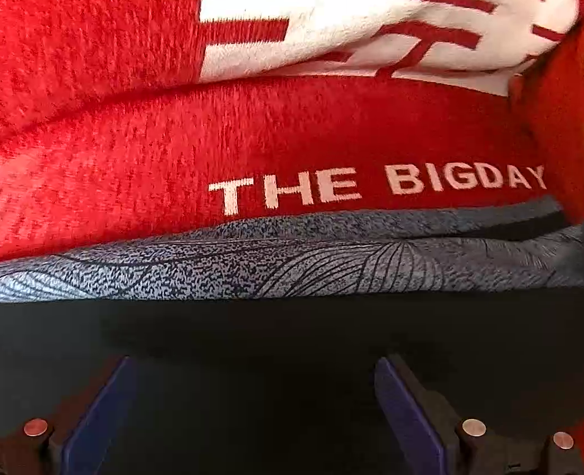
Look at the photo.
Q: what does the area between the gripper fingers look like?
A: It's a plain, dark black area.
Q: What's the length of the vector from pixel (101, 152) to the red blanket seen at (57, 66) in cm? Reply in plain English.
A: Around 7.4 cm.
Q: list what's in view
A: red fabric with white lettering, grey patterned fabric, black surface, gripper fingers
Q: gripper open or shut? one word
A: open
